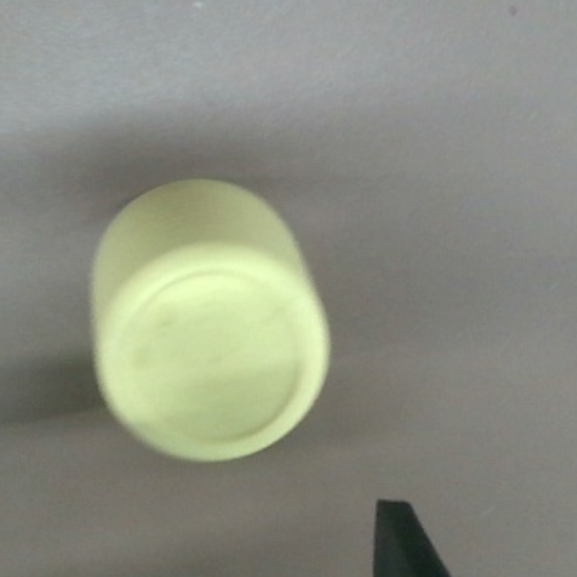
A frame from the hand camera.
**Question:** Q: lateral offset of the yellow cup from the end effector's fingertips. [cm]
**Answer:** 0.7 cm to the right

**Question:** Please tell me the depth of the yellow cup as seen from the camera.
a: 15.7 cm
b: 10.1 cm
**Answer:** a

**Question:** Where does the yellow cup lie vertically with respect to the gripper's line of approach, according to the wrist camera?
a: 4.7 cm up
b: 4.7 cm down
**Answer:** a

